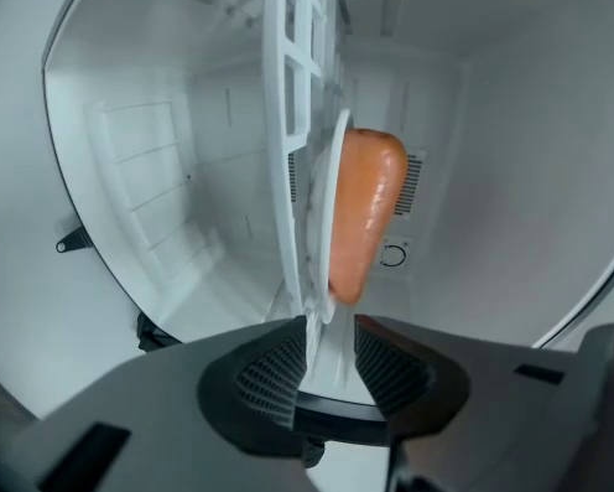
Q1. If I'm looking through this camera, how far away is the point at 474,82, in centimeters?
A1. 10.6 centimeters.

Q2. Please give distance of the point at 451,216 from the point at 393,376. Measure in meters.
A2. 0.209 meters.

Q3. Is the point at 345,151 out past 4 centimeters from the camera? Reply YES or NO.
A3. YES.

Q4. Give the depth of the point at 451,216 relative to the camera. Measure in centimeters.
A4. 19.0 centimeters.

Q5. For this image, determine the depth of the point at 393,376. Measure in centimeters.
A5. 6.9 centimeters.

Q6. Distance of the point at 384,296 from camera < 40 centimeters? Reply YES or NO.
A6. YES.

